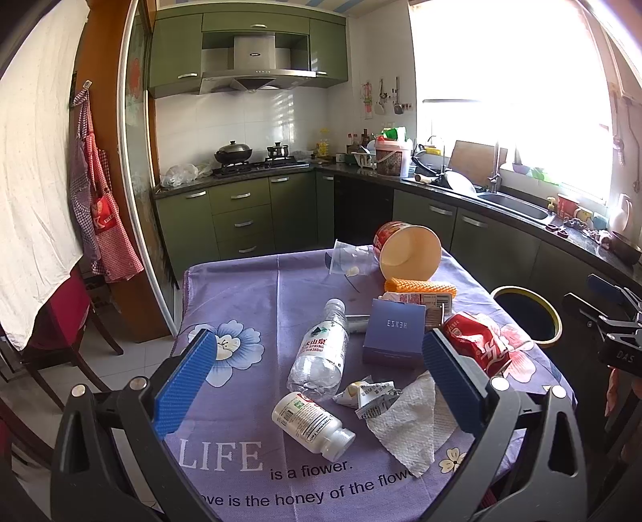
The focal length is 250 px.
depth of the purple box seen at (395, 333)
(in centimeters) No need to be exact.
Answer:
Approximately 29 centimeters
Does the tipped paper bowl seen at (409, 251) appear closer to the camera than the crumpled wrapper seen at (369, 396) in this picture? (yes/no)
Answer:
No
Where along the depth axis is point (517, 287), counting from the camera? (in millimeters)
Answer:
Approximately 517 millimeters
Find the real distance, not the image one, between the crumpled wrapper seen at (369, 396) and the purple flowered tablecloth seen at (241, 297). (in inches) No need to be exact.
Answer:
Approximately 13 inches
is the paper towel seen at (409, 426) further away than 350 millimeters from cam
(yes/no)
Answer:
No
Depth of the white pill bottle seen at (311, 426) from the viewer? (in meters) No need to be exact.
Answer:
Approximately 0.20 meters
